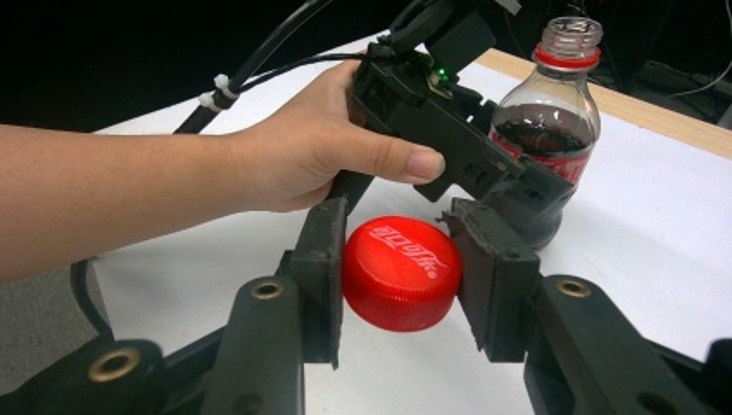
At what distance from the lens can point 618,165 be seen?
1.150 feet

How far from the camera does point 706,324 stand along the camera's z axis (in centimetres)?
23.3

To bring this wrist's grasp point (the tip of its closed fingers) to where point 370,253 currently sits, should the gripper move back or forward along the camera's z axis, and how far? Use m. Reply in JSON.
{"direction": "back", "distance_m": 0.027}

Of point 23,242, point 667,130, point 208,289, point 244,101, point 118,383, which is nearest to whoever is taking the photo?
point 118,383

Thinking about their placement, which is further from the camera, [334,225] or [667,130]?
[667,130]

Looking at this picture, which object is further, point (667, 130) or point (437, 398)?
point (667, 130)

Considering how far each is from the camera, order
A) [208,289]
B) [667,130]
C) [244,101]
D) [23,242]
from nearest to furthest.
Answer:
[23,242] < [208,289] < [667,130] < [244,101]

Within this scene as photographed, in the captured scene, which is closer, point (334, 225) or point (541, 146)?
point (334, 225)

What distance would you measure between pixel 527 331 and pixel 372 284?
0.105 ft

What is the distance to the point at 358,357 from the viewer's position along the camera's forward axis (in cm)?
23.6

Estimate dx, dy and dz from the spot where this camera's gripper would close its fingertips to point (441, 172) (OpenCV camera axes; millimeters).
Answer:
(28, -24, 71)

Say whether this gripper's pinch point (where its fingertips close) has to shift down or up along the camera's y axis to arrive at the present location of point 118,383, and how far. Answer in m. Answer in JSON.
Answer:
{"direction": "down", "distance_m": 0.017}

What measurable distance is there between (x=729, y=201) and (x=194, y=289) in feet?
1.422

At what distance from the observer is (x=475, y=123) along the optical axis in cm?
25.3

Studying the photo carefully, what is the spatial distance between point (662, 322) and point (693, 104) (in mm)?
1733

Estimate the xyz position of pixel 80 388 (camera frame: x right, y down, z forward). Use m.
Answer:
(-0.038, 0.024, 0.050)

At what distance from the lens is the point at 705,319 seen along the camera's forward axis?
0.236 meters

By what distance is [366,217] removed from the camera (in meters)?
0.327

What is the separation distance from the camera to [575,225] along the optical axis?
0.984 feet

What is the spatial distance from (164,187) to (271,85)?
358 millimetres

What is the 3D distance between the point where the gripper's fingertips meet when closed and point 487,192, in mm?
93

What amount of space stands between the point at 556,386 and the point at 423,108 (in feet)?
0.461

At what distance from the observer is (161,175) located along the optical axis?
200 mm

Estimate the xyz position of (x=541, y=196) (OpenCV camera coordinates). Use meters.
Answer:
(0.099, -0.006, 0.211)

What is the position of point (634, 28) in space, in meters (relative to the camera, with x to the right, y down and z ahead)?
(1.040, -0.689, 1.439)

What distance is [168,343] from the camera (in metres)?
0.251
